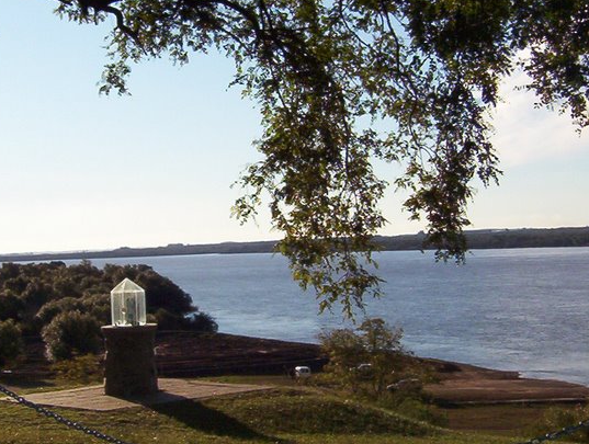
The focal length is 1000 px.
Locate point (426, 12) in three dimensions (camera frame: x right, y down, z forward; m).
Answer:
(1.16, -1.85, 8.93)

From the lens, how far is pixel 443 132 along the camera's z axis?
357 inches

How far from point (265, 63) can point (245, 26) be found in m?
0.61

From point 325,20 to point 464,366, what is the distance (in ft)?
121

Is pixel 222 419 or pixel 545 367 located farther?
pixel 545 367

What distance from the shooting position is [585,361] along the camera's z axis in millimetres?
48485

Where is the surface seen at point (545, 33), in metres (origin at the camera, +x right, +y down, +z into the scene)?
(2.06, -1.56, 8.41)

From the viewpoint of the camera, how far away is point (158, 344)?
49098 millimetres

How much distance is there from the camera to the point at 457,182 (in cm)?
902

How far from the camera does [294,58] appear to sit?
11.0 meters

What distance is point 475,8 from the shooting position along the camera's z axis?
27.9 feet

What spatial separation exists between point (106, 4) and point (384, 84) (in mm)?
3326

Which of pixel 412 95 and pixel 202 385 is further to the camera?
pixel 202 385

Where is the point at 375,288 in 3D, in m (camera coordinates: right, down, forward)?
(0.81, 0.67, 10.14)

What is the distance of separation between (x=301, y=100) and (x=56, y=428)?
15.4 ft

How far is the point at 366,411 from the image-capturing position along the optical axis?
14820 millimetres

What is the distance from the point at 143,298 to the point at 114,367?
108 centimetres

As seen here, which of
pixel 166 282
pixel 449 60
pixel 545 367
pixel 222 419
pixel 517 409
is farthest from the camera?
pixel 166 282

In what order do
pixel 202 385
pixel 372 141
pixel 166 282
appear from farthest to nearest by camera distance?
pixel 166 282 > pixel 202 385 > pixel 372 141

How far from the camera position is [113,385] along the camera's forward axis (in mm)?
14007

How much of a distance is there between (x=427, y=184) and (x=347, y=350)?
20982 millimetres

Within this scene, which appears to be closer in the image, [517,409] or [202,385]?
[202,385]

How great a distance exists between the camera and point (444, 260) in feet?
30.6
